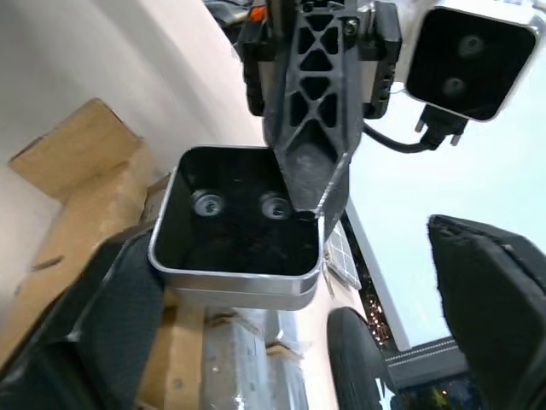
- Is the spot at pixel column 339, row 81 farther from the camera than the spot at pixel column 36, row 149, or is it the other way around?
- The spot at pixel column 36, row 149
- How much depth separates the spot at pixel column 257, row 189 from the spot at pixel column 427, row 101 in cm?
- About 5.2 cm
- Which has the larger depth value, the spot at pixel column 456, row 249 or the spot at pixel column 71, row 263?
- The spot at pixel column 71, row 263
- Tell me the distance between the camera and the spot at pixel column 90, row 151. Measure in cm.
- About 13.0 cm
